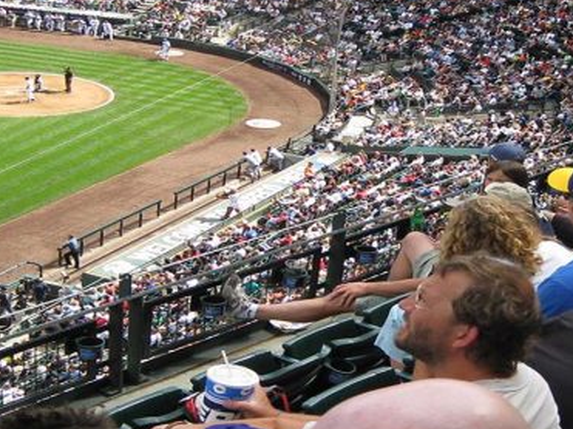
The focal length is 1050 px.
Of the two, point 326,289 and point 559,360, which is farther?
point 326,289

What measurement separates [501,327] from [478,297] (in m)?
0.14

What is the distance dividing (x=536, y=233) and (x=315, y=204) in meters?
20.8

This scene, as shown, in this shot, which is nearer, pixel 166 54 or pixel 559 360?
pixel 559 360

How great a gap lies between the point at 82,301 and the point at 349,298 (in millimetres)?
11340

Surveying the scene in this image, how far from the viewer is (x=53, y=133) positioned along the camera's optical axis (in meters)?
34.5

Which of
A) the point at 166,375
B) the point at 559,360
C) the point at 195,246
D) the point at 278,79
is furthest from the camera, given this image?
the point at 278,79

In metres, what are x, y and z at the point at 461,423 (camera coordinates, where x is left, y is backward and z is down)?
(-0.34, -2.00, 0.40)

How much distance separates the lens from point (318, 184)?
2820 cm

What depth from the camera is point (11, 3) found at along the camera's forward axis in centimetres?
4941

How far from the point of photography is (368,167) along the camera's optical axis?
95.8 feet

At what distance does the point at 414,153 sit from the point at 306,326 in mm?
20533

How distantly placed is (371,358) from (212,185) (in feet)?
78.4

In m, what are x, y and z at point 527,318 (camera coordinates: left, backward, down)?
(-0.86, -3.69, 0.37)

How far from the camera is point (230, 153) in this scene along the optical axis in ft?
109

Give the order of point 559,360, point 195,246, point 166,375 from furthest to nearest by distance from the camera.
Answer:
point 195,246
point 166,375
point 559,360

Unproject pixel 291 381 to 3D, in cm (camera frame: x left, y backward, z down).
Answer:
(-3, -617, 98)

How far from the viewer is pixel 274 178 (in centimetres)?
3038

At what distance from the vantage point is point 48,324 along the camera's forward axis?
26.3 feet

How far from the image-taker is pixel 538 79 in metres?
35.9

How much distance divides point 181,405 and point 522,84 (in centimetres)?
3108

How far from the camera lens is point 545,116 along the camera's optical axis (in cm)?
3213
